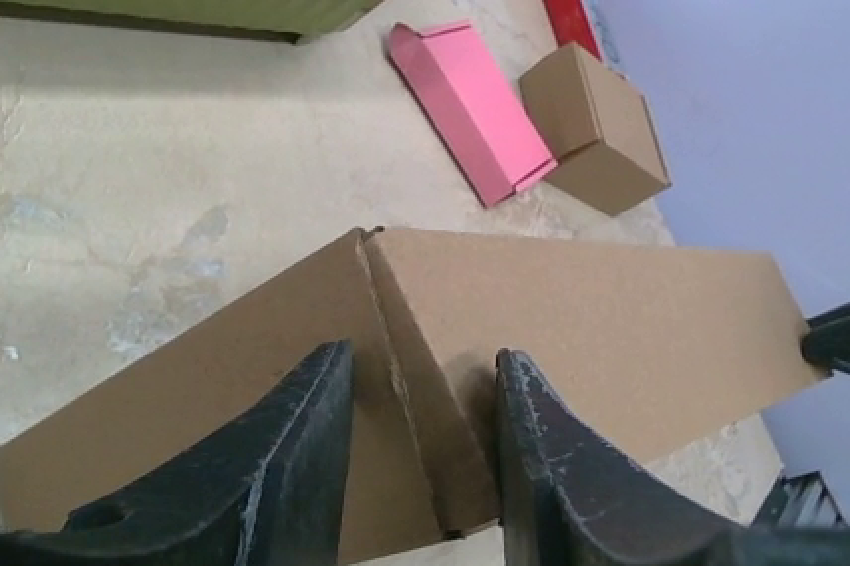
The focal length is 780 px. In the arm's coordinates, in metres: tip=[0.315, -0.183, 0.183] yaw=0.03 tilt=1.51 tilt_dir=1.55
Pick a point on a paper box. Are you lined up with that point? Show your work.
Paper box: pixel (445, 62)
Spot straight below the gripper: (422, 364)
Gap right in the picture ≈ 0.151 m
Gap up in the picture ≈ 0.347 m
Picture right, in the arm's axes = (cos(yaw), sin(yaw)) = (cos(0.03), sin(0.03)) = (1.000, 0.030)
Picture up, in the arm's axes = (-sin(yaw), cos(yaw)) = (-0.030, 1.000)
Move = gap right × picture right + gap up × picture up = 0.151 × (1.000, 0.030) + 0.347 × (-0.030, 1.000) = (0.141, 0.352) m
Goal = tip + move = (0.315, -0.183) + (0.141, 0.352) = (0.456, 0.169) m
Distance to move = √(0.141² + 0.352²) = 0.379 m
Lined up (within 0.02 m)? 0.379 ≥ 0.02, so no
